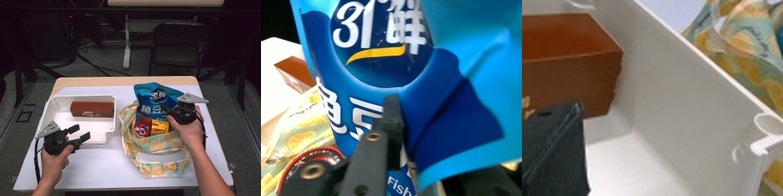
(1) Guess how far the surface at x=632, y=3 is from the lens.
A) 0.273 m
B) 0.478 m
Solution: A
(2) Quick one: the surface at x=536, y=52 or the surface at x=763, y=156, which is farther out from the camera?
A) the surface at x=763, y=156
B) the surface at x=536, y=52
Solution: B
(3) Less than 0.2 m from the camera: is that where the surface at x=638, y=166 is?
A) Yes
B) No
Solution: B
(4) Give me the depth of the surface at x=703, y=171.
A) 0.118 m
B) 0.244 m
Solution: B
